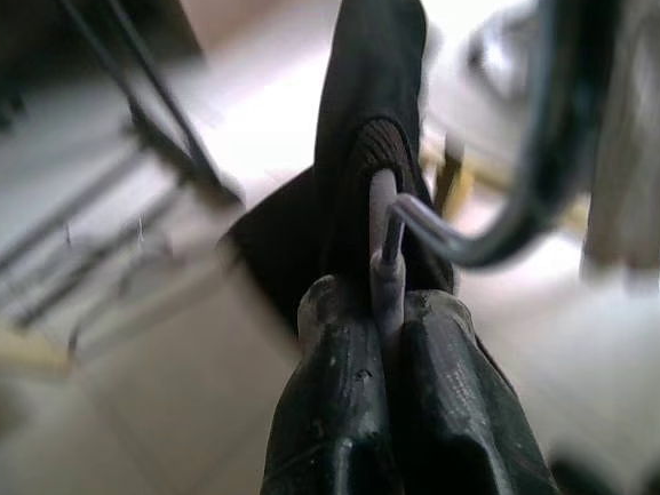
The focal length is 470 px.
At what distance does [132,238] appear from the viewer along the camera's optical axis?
0.914 metres

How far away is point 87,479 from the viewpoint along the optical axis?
0.800 metres

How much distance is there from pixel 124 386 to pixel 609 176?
80.9 cm

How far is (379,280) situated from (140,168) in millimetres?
1010

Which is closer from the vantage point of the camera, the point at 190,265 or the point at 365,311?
the point at 365,311

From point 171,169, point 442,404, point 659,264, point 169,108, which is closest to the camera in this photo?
point 442,404

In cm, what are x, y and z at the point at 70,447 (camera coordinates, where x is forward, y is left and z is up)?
(81.4, 45.3, -35.0)

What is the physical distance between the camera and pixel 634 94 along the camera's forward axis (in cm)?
39.1

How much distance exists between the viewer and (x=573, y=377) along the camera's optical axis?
0.779 meters

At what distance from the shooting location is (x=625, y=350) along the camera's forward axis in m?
0.787

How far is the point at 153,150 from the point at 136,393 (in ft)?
1.643

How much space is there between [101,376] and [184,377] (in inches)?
6.10

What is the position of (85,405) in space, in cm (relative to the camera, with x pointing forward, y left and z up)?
(82.8, 43.5, -28.1)

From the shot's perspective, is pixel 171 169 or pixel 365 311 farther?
pixel 171 169

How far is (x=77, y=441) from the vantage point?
815mm

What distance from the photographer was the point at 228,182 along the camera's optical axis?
0.901 meters

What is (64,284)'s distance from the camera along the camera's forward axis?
89.4 cm
